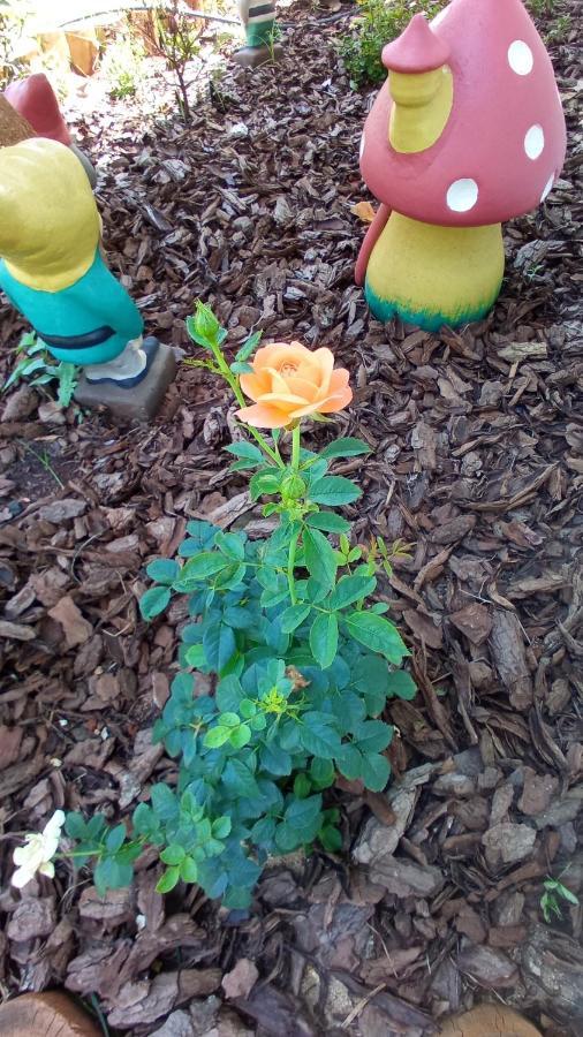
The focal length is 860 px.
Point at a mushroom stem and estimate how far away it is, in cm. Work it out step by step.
Location: (434, 272)
Edge pixels: (366, 278), (502, 267)
Apparent size = √((502 - 366)² + (278 - 267)²) = 136 px
Real size ≈ 12.5 cm
Depth = focal length · real size / apparent size = 860 · 12.5 / 136 = 79.0 cm
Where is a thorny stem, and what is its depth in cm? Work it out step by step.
Location: (296, 537)
Edge pixels: (292, 604), (298, 422)
Apparent size = √((298 - 292)² + (604 - 422)²) = 182 px
Real size ≈ 8.7 cm
Depth = focal length · real size / apparent size = 860 · 8.7 / 182 = 41.1 cm
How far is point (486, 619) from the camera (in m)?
0.638
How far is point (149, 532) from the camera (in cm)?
73.5
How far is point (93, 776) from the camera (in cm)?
62.4
